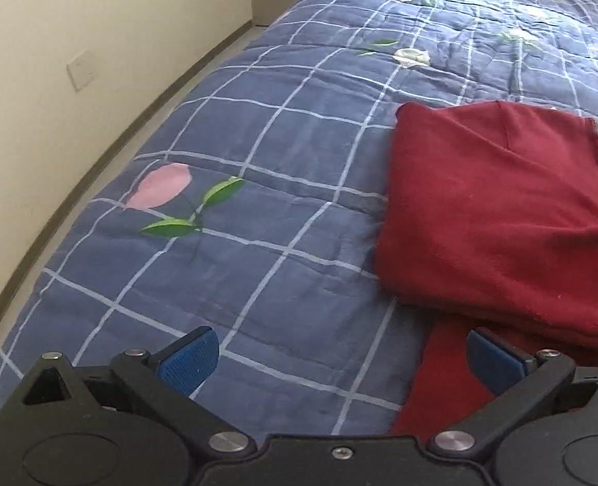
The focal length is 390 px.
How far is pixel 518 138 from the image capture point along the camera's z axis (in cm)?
25.7

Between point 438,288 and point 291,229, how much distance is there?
0.306 ft

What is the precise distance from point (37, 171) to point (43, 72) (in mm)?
256

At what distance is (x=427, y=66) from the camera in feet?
1.16

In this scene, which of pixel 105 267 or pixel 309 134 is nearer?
pixel 105 267

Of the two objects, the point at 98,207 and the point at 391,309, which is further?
the point at 98,207

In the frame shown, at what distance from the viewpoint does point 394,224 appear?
20.6 cm

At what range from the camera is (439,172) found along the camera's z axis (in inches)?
8.96

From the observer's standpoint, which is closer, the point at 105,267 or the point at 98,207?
the point at 105,267

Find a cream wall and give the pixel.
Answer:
[29, 64]

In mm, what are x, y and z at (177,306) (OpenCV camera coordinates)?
(-66, 34, 200)

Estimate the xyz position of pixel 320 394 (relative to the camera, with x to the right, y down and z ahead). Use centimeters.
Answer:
(0.9, 7.1, 17.2)

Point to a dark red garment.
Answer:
[544, 233]

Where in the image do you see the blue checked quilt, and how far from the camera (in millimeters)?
[261, 151], 273 millimeters

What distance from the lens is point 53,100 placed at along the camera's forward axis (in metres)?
0.81

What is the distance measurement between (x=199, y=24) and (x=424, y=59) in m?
1.23

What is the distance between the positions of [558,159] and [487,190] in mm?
93

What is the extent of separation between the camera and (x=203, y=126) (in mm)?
295

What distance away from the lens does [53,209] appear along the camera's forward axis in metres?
0.93

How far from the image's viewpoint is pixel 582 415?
2.18 inches
